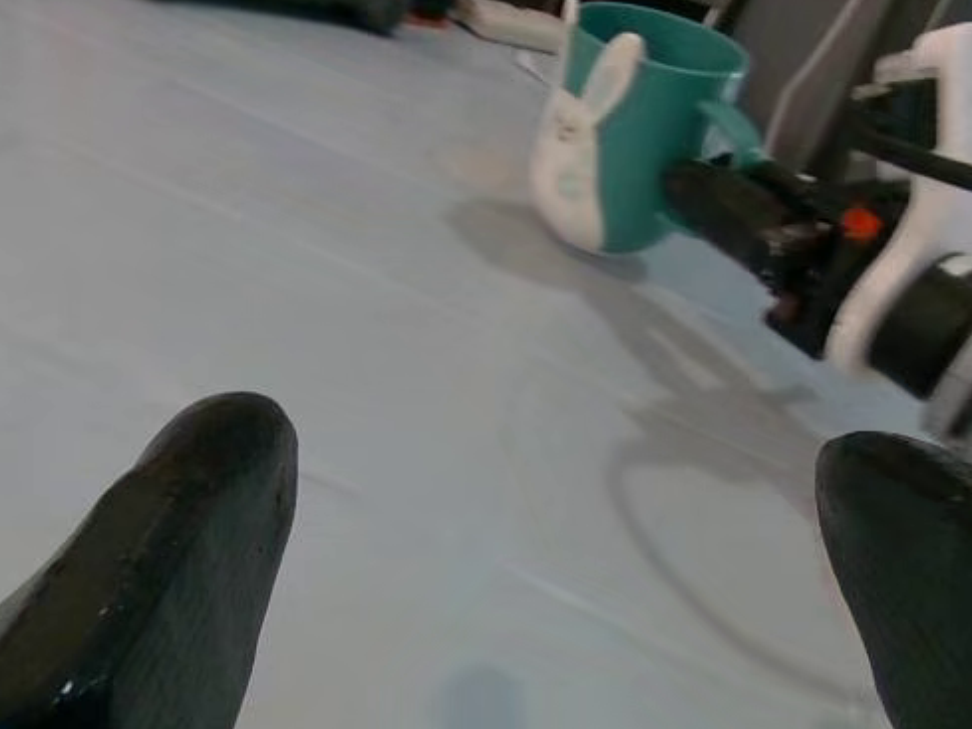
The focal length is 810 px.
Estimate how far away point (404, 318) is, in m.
0.293
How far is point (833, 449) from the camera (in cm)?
9.9
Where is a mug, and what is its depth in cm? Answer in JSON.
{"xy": [633, 122], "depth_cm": 33.4}
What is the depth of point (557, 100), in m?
0.358
